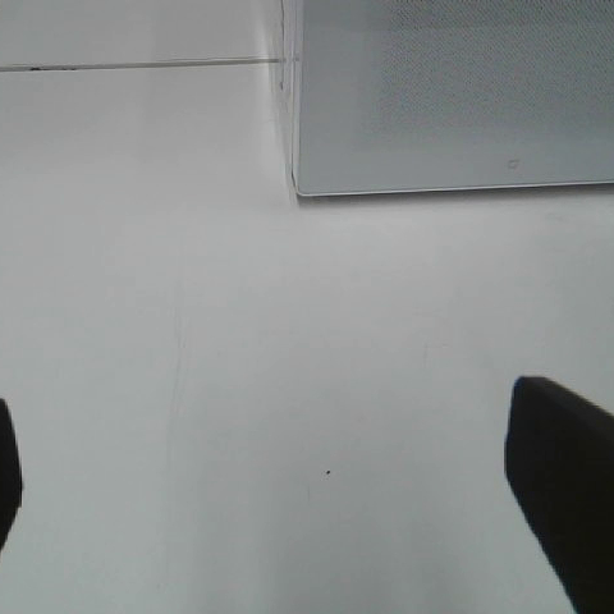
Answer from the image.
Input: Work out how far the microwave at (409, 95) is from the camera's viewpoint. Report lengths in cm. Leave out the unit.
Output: 45.6
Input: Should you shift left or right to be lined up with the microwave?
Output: right
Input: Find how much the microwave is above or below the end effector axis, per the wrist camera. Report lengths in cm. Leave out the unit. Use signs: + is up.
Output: 3.4
